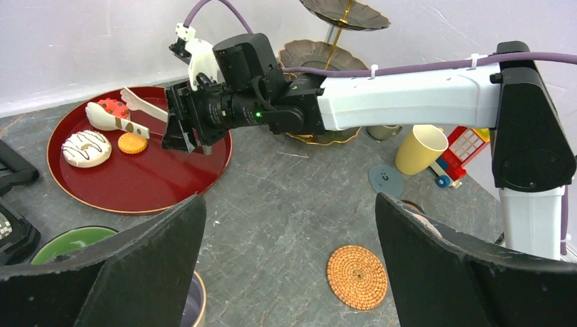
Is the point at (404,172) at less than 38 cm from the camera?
No

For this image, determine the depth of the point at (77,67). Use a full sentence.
Along the camera's viewing axis, the point at (77,67) is 56.4 cm out.

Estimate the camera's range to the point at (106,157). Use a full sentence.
Measured from the camera, the point at (106,157) is 49.9 cm away.

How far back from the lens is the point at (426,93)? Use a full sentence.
In this image, the depth of the point at (426,93) is roughly 29.1 cm.

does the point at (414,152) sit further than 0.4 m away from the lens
Yes

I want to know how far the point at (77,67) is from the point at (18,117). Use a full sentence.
The Euclidean distance from the point at (77,67) to the point at (18,117) measures 13.5 cm.

